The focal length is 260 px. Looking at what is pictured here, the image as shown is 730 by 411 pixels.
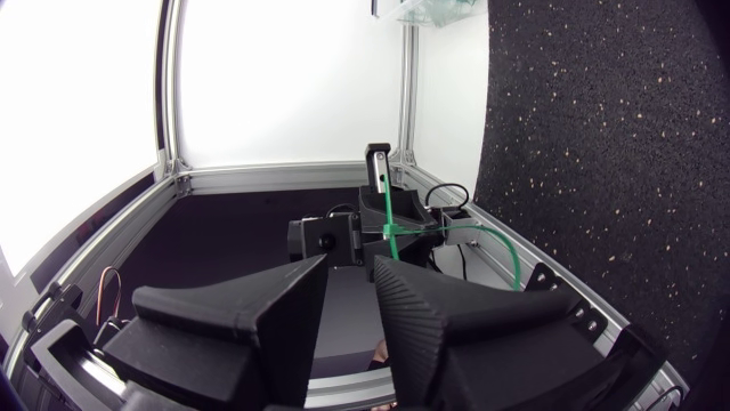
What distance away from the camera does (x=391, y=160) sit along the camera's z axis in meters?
0.834

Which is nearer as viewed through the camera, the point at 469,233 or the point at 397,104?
the point at 469,233

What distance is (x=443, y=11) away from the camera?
440 mm

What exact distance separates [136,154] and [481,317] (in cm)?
76.5

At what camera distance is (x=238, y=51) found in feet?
2.085

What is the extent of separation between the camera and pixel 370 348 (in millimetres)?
1226

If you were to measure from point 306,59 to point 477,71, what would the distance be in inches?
19.12

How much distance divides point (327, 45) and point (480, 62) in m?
0.455

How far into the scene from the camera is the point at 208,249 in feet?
5.521

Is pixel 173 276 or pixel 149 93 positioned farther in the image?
pixel 173 276

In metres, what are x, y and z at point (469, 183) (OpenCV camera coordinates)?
(0.260, -0.021, 0.546)

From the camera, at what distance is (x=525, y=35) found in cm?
30.7

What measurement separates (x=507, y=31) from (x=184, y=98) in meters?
0.854

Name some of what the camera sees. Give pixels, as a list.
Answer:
- tie (388, 206)

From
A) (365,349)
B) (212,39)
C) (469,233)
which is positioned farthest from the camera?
(365,349)

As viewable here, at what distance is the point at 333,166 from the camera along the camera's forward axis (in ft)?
2.576

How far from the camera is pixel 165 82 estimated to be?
56.9cm

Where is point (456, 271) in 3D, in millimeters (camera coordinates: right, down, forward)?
(259, 199, 601)
